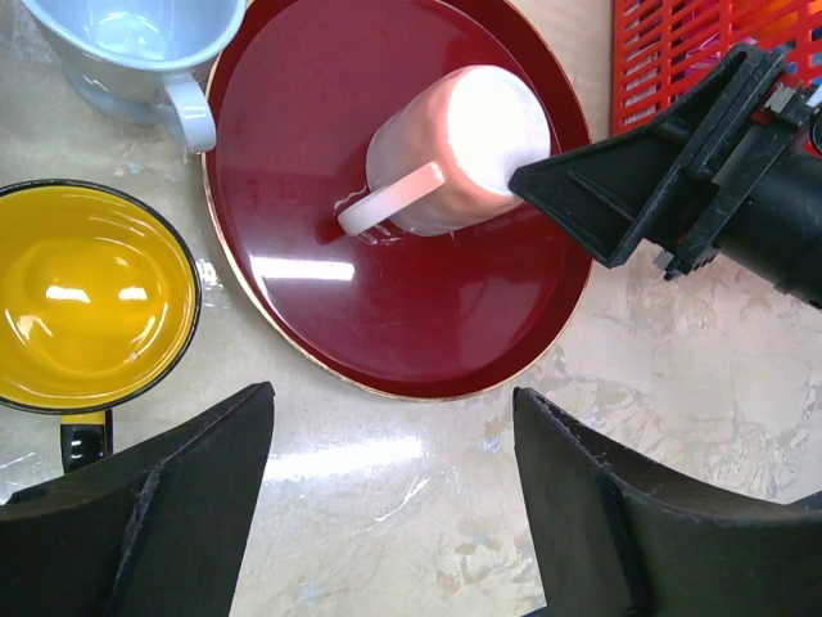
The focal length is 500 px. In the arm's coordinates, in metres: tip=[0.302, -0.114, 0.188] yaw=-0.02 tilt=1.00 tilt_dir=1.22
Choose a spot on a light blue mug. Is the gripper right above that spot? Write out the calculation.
Light blue mug: at (141, 39)
Going straight down, the gripper lands at: (268, 372)
Offset right in the picture ≈ -0.074 m
Offset up in the picture ≈ 0.171 m
Picture right, in the arm's axes = (cos(yaw), sin(yaw)) = (cos(-0.02), sin(-0.02)) = (1.000, -0.020)
Picture up, in the arm's axes = (-sin(yaw), cos(yaw)) = (0.020, 1.000)
Move = offset right × picture right + offset up × picture up = -0.074 × (1.000, -0.020) + 0.171 × (0.020, 1.000) = (-0.071, 0.172) m
New position = tip + move = (0.302, -0.114) + (-0.071, 0.172) = (0.231, 0.058) m
Distance to move = √((-0.071)² + 0.172²) = 0.186 m
Lined up (within 0.02 m)? 0.186 ≥ 0.02, so no
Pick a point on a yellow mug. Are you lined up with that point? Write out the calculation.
Yellow mug: at (84, 296)
Going straight down, the gripper lands at: (268, 372)
Offset right in the picture ≈ -0.095 m
Offset up in the picture ≈ 0.040 m
Picture right, in the arm's axes = (cos(yaw), sin(yaw)) = (cos(-0.02), sin(-0.02)) = (1.000, -0.020)
Picture up, in the arm's axes = (-sin(yaw), cos(yaw)) = (0.020, 1.000)
Move = offset right × picture right + offset up × picture up = -0.095 × (1.000, -0.020) + 0.040 × (0.020, 1.000) = (-0.094, 0.042) m
New position = tip + move = (0.302, -0.114) + (-0.094, 0.042) = (0.208, -0.072) m
Distance to move = √((-0.094)² + 0.042²) = 0.103 m
Lined up (within 0.02 m)? 0.103 ≥ 0.02, so no
